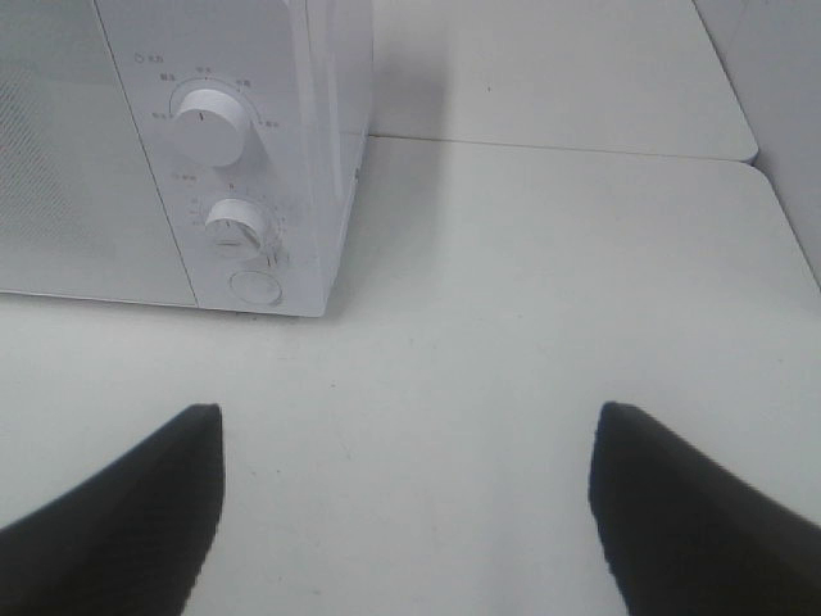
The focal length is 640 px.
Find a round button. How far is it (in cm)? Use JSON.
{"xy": [254, 288], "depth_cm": 44.6}
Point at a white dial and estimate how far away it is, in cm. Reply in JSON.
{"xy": [212, 125], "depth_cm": 32.5}
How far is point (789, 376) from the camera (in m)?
0.47
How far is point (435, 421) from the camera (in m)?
0.43
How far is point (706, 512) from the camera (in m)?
0.08
